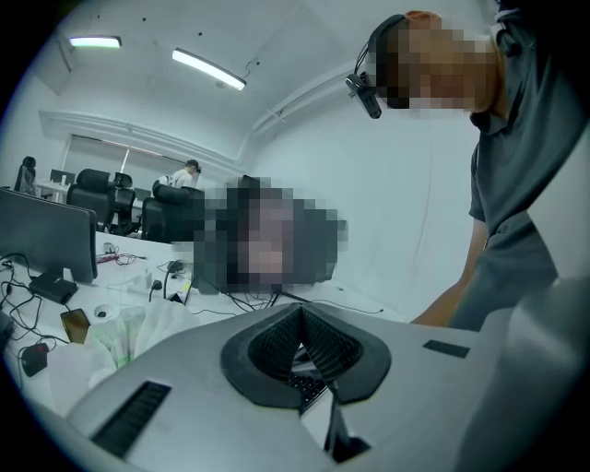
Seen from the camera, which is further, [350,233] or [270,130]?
[270,130]

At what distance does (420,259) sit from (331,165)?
123.4cm

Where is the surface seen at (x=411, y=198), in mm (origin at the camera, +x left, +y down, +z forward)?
(-828, -268, 825)

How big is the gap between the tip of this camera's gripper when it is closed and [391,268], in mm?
1011

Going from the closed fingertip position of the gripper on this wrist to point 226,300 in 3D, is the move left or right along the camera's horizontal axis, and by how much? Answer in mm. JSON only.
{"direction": "left", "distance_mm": 300}

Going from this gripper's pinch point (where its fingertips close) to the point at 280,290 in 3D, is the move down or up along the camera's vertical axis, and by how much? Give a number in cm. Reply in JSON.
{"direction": "down", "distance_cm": 22.5}

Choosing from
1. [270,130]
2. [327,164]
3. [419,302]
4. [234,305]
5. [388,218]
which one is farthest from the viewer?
[270,130]

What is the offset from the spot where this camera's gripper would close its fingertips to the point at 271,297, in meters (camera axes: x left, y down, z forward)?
(0.132, 0.243, 0.516)

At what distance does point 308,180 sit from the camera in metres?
1.635

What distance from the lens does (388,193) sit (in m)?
0.954

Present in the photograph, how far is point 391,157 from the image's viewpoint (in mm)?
956

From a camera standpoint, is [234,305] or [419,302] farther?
[419,302]

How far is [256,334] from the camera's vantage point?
0.063 meters

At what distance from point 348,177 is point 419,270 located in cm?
99.1

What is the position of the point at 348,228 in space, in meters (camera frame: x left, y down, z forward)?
(-0.447, -0.064, 1.161)

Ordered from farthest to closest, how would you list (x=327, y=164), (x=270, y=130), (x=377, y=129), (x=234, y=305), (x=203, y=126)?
(x=270, y=130)
(x=203, y=126)
(x=327, y=164)
(x=377, y=129)
(x=234, y=305)

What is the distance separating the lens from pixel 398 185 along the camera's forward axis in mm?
902

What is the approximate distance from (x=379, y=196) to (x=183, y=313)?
1.292 m

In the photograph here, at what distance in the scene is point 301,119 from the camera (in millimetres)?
2023

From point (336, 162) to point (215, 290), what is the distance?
60.26 inches

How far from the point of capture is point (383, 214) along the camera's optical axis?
0.962m

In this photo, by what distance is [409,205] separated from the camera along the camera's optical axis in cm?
83.2

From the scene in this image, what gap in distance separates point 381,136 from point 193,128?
306.5cm

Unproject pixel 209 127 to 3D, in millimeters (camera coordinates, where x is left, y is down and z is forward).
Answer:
(1706, -2105, 2036)

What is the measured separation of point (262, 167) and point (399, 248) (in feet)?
9.102

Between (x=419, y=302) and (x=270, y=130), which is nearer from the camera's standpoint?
(x=419, y=302)

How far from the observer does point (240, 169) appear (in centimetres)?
286.7
